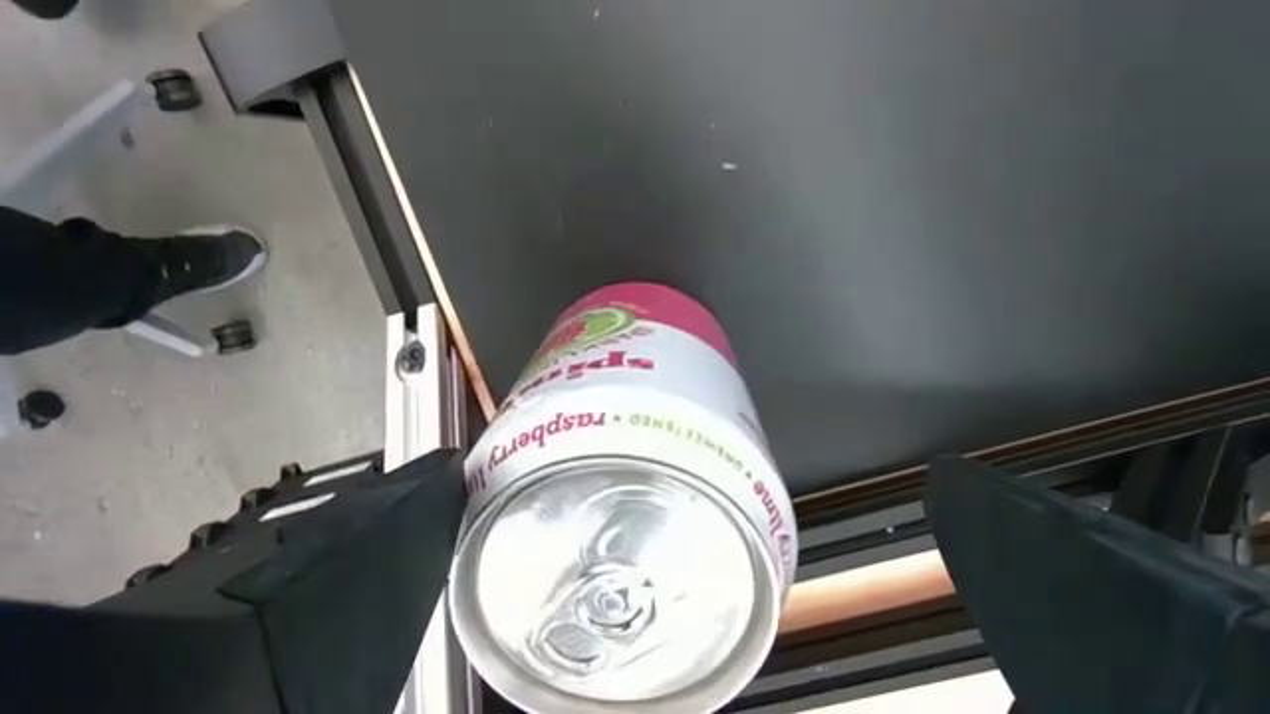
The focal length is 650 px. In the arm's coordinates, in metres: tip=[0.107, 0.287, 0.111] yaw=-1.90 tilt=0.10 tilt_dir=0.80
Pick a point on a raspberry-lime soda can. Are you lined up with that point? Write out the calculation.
Raspberry-lime soda can: pixel (628, 556)
Going straight down, the gripper lands at: (699, 469)
Error right in the picture ≈ -0.012 m
Error up in the picture ≈ -0.011 m
Picture right, in the arm's axes = (cos(yaw), sin(yaw)) = (cos(-1.90), sin(-1.90)) = (-0.323, -0.946)
Picture up, in the arm's axes = (-sin(yaw), cos(yaw)) = (0.946, -0.323)
Move = error right × picture right + error up × picture up = -0.012 × (-0.323, -0.946) + (-0.011) × (0.946, -0.323) = (-0.007, 0.015) m
Goal = tip + move = (0.107, 0.287) + (-0.007, 0.015) = (0.100, 0.302) m
Length of the move = √((-0.007)² + 0.015²) = 0.017 m
Lined up (within 0.02 m)? 0.017 < 0.02, so yes
